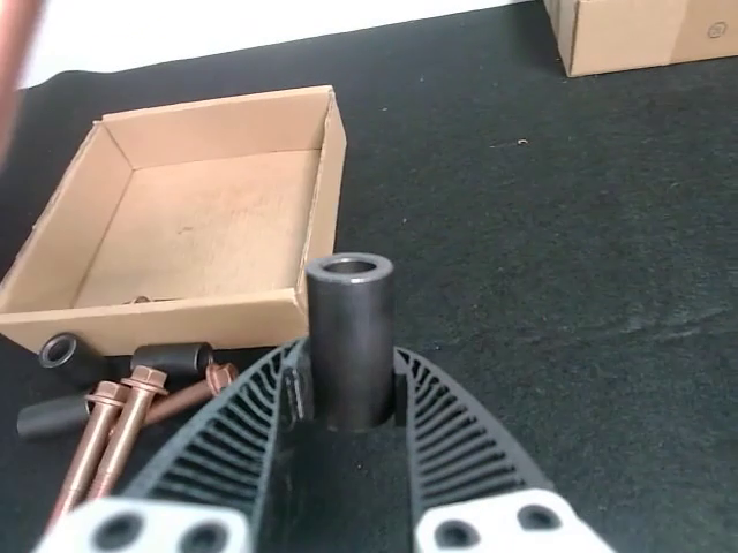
How much further from the camera does point (627, 25) appear to be than point (27, 474)? A rough figure will do.
Answer:
7 cm
Depth check: is point (428, 289) in front of point (279, 39) from the camera's point of view?
Answer:
yes
Which one is more distant from the lens: point (130, 471) or point (326, 398)?
Answer:
point (130, 471)
What distance is point (188, 189) from the camera at? A rough figure will do.
Answer:
35 cm
how far is point (279, 39) from point (130, 471) in real life
A rough figure will do.
Answer:
37 cm
How far are point (627, 25) and point (188, 189) from each other? A rough figure will do.
Answer:
29 cm
Roughly how far is point (326, 398) from point (27, 474) in the actual scene? A rough figure will do.
Answer:
21 cm
